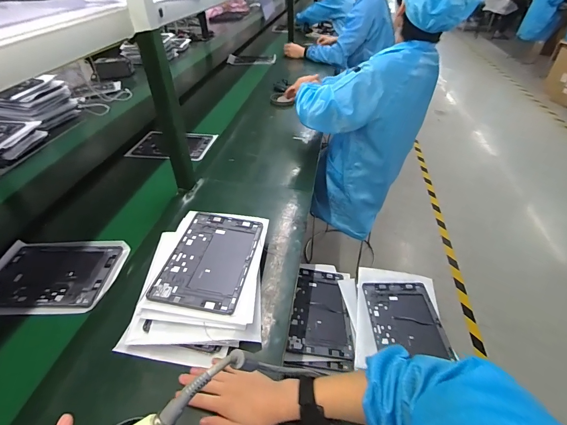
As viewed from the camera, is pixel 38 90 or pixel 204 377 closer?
pixel 204 377

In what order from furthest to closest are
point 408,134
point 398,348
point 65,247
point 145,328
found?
point 408,134
point 65,247
point 145,328
point 398,348

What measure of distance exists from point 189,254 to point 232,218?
142 millimetres

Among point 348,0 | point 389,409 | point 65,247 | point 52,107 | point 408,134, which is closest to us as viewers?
point 389,409

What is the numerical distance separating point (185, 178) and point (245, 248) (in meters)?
0.332

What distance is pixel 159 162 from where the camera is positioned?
1065 mm

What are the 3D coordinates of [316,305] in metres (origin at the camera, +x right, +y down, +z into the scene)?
(0.087, 0.243, 0.832)

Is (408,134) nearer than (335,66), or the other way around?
(408,134)

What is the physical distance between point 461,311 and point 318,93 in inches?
44.10

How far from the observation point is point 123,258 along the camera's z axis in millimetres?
729

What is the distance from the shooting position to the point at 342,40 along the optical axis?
185.7 cm

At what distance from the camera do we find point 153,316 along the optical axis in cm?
57.4

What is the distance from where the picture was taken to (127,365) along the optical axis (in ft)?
1.787

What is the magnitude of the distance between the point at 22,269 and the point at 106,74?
1286mm

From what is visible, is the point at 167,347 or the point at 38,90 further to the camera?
the point at 38,90

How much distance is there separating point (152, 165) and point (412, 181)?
1628 millimetres

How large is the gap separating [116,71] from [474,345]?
82.48 inches

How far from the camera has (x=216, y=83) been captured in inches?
68.89

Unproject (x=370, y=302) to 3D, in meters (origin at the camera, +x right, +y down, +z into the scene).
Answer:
(0.225, 0.232, 0.817)

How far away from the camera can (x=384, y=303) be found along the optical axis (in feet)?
2.674

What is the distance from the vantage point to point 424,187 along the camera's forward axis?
1.996 m

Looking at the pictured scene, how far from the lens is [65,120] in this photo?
1.265m

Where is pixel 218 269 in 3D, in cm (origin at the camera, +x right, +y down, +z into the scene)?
(-13.3, 11.6, 64.6)
